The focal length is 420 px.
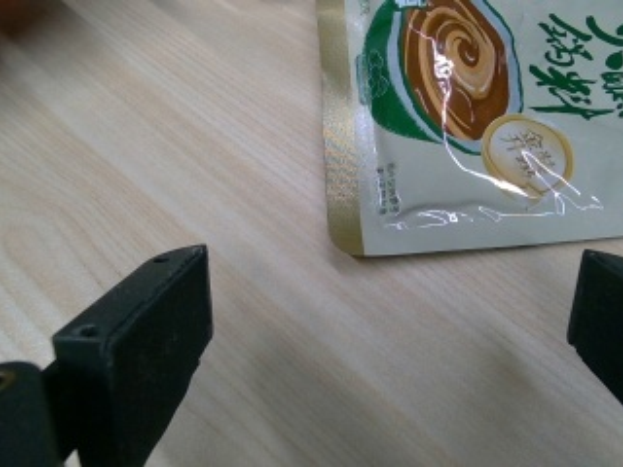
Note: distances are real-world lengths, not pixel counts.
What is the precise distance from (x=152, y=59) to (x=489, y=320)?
0.151 m

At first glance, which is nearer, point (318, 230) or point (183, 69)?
point (318, 230)

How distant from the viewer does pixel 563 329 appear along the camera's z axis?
4.36 inches

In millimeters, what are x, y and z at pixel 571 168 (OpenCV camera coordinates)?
(83, -21, 127)

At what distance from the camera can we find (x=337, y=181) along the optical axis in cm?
13.3

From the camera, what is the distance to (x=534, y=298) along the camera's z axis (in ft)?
0.377

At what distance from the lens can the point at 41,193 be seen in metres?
0.142

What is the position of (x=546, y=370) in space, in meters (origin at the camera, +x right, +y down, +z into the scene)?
(0.062, 0.036, 0.106)

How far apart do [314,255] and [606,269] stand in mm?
74

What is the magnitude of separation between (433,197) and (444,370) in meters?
0.050

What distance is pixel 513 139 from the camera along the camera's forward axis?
0.424ft

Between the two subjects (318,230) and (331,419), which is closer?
(331,419)

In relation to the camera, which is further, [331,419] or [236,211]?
[236,211]

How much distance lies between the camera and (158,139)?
0.148 meters

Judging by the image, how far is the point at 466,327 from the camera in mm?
113

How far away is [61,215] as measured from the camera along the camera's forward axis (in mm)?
137

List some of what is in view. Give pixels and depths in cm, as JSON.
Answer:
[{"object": "green-and-white sauce packet", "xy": [540, 107], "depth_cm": 13.4}]
